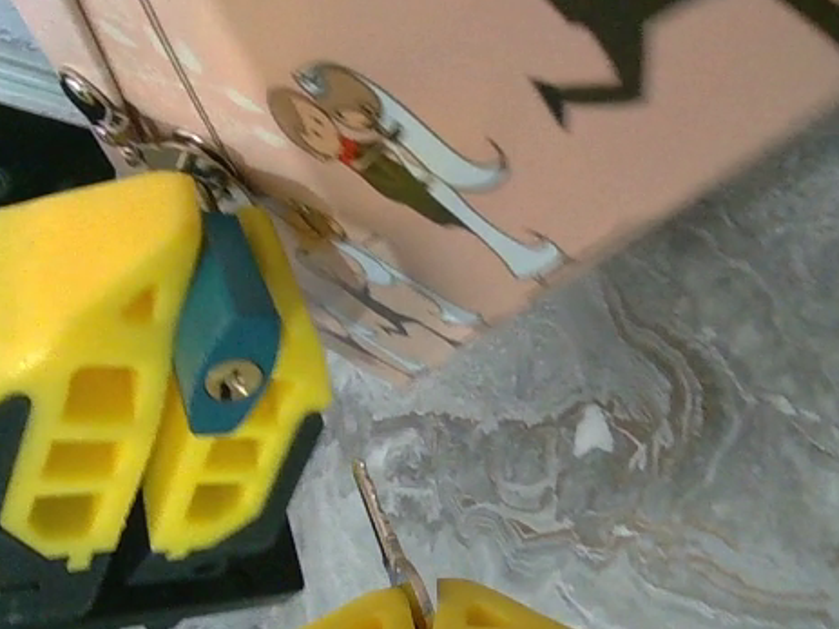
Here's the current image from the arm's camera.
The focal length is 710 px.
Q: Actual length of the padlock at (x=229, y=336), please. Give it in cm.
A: 2.9 centimetres
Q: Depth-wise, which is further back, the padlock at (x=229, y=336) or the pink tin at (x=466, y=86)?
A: The padlock
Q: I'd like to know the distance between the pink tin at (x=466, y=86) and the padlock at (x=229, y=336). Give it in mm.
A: 48 millimetres
